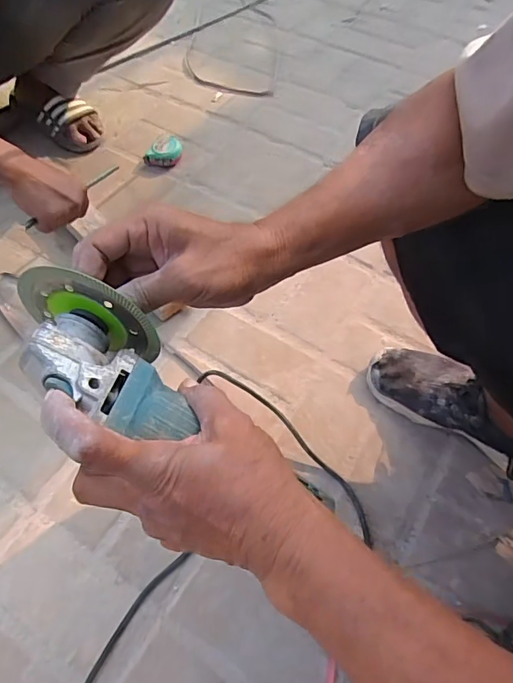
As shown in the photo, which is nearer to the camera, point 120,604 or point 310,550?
point 310,550

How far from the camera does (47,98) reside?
0.969 metres

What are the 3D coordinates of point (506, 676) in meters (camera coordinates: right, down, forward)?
(0.108, 0.146, 0.224)

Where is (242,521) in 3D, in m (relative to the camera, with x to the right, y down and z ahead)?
(-0.009, 0.099, 0.268)

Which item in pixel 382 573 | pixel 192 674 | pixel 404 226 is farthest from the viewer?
pixel 192 674

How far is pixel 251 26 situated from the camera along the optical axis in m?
1.303

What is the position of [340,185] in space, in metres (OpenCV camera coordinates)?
(0.059, -0.113, 0.348)

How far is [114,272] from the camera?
35.0cm

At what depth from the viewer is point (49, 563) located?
1.894 ft

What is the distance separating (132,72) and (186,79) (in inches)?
5.46

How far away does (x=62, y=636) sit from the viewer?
553mm

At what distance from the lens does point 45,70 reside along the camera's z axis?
921mm

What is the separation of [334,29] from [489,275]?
1163 millimetres

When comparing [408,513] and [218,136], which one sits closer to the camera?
[408,513]

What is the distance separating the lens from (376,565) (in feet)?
0.832

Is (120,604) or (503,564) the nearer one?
(120,604)

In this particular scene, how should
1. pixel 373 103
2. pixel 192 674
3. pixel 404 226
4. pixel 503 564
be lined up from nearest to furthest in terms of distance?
pixel 404 226
pixel 192 674
pixel 503 564
pixel 373 103

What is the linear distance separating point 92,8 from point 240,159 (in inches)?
14.96

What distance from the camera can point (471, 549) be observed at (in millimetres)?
649

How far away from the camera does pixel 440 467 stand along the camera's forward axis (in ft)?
2.296

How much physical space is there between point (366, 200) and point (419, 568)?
1.634ft

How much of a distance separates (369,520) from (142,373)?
0.471 meters

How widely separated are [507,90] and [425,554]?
1.813ft
